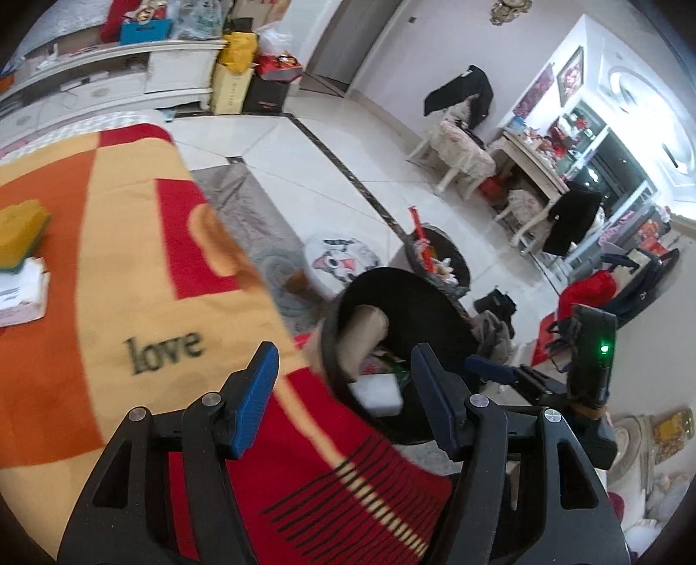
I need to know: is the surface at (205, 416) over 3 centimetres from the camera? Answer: Yes.
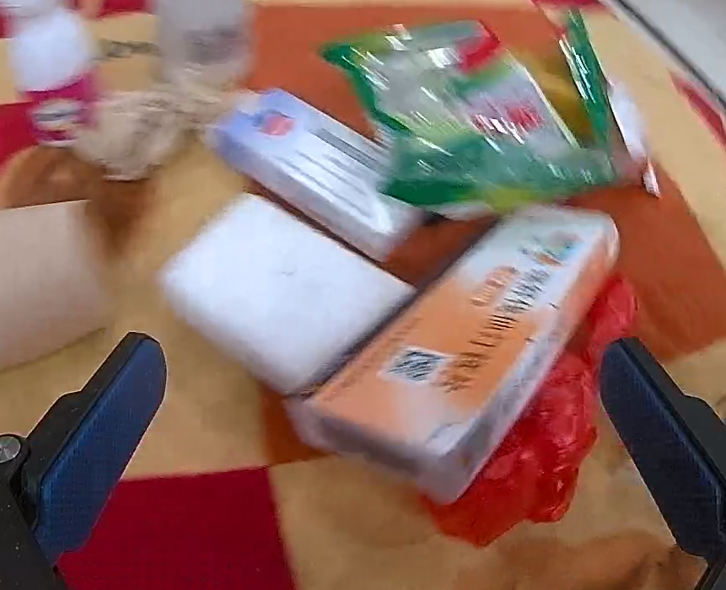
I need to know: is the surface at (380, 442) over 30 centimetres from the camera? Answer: No.
